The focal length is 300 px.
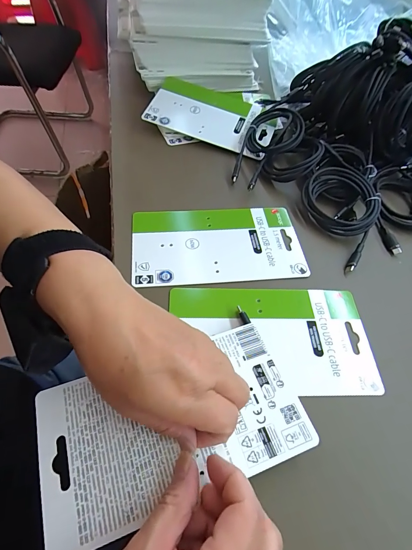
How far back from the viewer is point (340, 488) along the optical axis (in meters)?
0.215

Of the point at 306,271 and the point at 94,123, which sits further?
the point at 94,123

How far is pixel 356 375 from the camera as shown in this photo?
258mm

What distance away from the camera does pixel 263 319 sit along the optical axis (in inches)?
10.99

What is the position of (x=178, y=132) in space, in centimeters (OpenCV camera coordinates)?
(-3.9, -20.0, 42.5)

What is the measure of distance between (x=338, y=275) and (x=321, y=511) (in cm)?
20.2

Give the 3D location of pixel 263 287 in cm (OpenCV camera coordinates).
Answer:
(5.7, 1.3, 30.2)

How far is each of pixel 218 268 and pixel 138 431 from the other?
0.163 meters

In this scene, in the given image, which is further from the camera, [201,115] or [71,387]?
[201,115]

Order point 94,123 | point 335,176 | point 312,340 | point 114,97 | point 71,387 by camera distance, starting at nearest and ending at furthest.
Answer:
point 71,387 → point 312,340 → point 335,176 → point 114,97 → point 94,123

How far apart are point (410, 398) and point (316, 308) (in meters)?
0.101

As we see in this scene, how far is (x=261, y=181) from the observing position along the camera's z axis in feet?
1.268

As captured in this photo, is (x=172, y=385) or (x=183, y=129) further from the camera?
(x=183, y=129)

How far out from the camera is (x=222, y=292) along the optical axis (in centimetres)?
29.5

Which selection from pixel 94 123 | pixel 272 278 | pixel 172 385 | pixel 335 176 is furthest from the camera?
pixel 94 123

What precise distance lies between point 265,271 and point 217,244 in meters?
0.059

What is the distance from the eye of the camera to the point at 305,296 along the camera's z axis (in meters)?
0.297

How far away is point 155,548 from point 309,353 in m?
0.176

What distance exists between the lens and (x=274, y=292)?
29.9 centimetres

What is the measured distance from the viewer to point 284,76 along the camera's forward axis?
527mm

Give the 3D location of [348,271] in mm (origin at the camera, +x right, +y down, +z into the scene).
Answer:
(149, -4, 316)

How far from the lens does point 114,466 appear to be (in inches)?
7.80

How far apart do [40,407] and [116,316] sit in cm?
10.0
